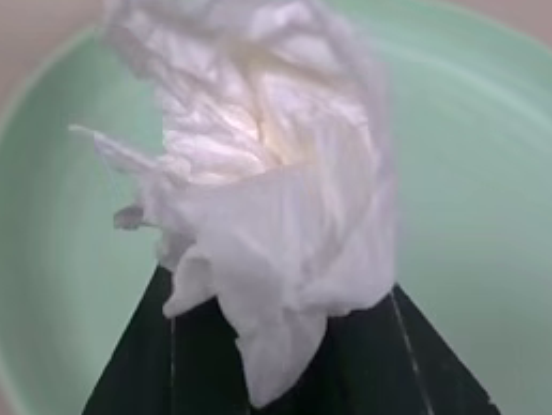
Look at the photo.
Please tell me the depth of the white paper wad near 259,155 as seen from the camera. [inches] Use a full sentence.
Relative to the camera, the white paper wad near 259,155 sits at a depth of 3.3in.
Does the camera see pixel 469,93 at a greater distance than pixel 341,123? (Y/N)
Y.
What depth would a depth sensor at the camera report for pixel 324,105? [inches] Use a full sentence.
The distance from the camera to pixel 324,105 is 3.3in.
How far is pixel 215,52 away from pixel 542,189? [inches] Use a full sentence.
Pixel 215,52 and pixel 542,189 sit about 7.0in from each other.
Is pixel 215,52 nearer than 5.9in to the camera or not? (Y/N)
Y.
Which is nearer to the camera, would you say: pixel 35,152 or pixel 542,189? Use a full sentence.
Depth-wise, of pixel 35,152 and pixel 542,189, the nearer is pixel 35,152.
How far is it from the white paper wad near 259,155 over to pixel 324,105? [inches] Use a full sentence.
The straight-line distance between the white paper wad near 259,155 and pixel 324,105 is 0.3in.
